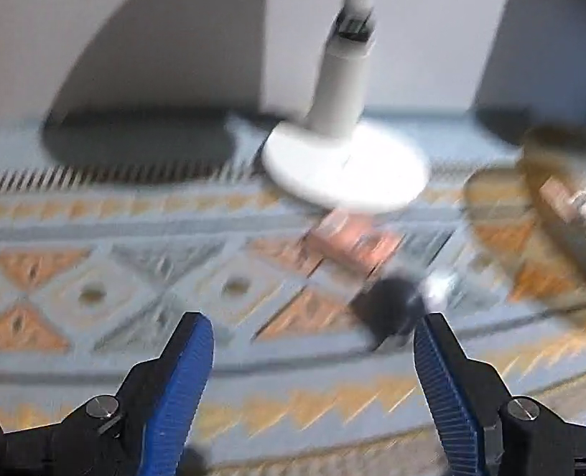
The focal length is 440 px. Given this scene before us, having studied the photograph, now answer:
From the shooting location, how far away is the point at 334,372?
25.7cm

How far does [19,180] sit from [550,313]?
1.551 ft

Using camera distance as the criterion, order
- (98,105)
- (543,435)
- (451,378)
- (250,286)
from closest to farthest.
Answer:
(543,435) < (451,378) < (250,286) < (98,105)

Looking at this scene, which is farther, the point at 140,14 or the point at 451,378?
the point at 140,14

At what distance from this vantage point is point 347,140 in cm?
42.3

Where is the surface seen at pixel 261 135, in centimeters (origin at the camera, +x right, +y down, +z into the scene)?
(-3.3, -10.6, 44.7)

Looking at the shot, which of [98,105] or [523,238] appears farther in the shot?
[98,105]

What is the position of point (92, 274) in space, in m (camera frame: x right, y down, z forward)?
(-0.141, 0.027, 0.287)

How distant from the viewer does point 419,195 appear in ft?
1.329

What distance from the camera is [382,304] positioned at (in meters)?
0.271

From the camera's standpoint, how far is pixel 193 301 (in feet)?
0.932

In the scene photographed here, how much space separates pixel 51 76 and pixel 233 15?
20.1cm

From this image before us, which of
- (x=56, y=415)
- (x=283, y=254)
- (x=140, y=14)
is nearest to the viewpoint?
(x=56, y=415)

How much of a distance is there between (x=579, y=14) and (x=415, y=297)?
479mm

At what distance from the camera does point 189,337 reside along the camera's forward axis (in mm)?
105

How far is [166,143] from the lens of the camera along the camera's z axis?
1.362 feet

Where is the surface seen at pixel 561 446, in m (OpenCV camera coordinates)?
(0.048, 0.039, 0.062)

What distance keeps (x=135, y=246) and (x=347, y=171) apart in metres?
0.194

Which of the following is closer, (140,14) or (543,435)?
(543,435)

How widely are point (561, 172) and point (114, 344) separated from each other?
480mm

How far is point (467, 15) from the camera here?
426mm

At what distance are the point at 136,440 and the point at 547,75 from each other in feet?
2.046

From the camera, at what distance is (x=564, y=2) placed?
42.5cm
